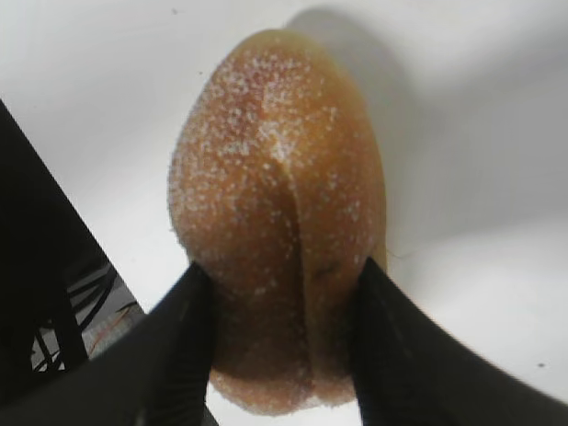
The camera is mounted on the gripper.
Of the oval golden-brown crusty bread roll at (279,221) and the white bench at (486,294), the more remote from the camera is the white bench.
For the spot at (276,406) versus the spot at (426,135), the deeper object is the spot at (426,135).
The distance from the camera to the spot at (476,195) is 14.6 cm.
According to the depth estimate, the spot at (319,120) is 9.5 cm from the camera.
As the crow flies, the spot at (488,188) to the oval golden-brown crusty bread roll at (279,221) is 8.1 cm.
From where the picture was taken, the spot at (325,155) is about 9.5 cm away.
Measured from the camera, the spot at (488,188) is 14.4 cm away.
